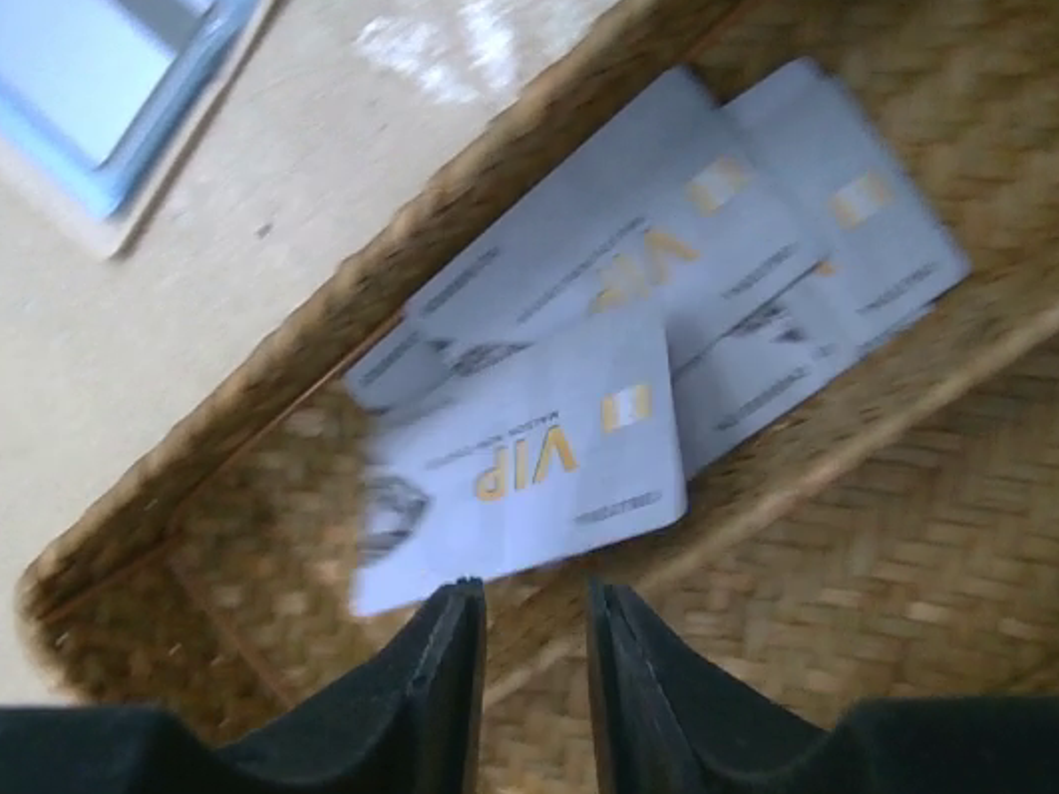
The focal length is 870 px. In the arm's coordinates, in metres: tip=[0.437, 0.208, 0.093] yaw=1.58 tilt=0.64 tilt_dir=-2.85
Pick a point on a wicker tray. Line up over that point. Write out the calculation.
Wicker tray: pixel (1058, 509)
Where the gripper would land: (572, 564)
Gap right in the picture ≈ 0.108 m
Gap up in the picture ≈ 0.007 m
Picture right, in the arm's axes = (cos(yaw), sin(yaw)) = (cos(1.58), sin(1.58)) = (-0.009, 1.000)
Picture up, in the arm's axes = (-sin(yaw), cos(yaw)) = (-1.000, -0.009)
Move = gap right × picture right + gap up × picture up = 0.108 × (-0.009, 1.000) + 0.007 × (-1.000, -0.009) = (-0.008, 0.108) m
Goal = tip + move = (0.437, 0.208) + (-0.008, 0.108) = (0.429, 0.316) m
Distance to move = √((-0.008)² + 0.108²) = 0.108 m
Lined up before moving (within 0.02 m)? 0.108 ≥ 0.02, so no
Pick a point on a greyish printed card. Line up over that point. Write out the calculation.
Greyish printed card: pixel (523, 467)
Where the gripper would land: (572, 564)
Gap right in the picture ≈ -0.013 m
Gap up in the picture ≈ 0.018 m
Picture right, in the arm's axes = (cos(yaw), sin(yaw)) = (cos(1.58), sin(1.58)) = (-0.009, 1.000)
Picture up, in the arm's axes = (-sin(yaw), cos(yaw)) = (-1.000, -0.009)
Move = gap right × picture right + gap up × picture up = -0.013 × (-0.009, 1.000) + 0.018 × (-1.000, -0.009) = (-0.018, -0.013) m
Goal = tip + move = (0.437, 0.208) + (-0.018, -0.013) = (0.419, 0.195) m
Distance to move = √((-0.018)² + (-0.013)²) = 0.022 m
Lined up before moving (within 0.02 m)? 0.022 ≥ 0.02, so no
